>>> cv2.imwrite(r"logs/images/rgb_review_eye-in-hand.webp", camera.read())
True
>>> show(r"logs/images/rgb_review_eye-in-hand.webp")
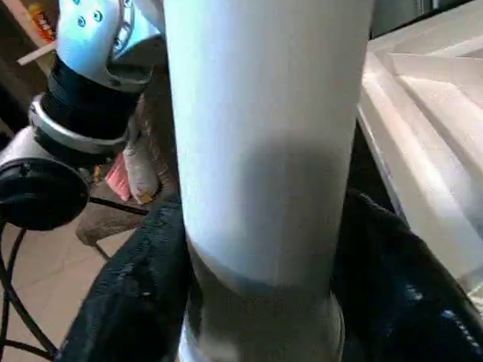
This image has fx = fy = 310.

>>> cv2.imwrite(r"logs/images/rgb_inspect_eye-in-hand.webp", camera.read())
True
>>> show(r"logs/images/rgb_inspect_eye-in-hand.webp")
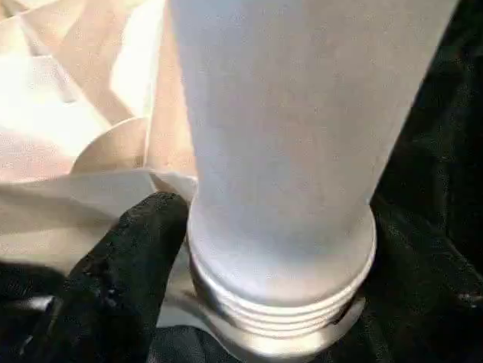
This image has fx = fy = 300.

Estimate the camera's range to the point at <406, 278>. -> 7.2 centimetres.
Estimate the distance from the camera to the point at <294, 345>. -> 7.9 centimetres.
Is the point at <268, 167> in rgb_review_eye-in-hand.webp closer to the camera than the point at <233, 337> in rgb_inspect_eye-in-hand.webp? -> Yes.
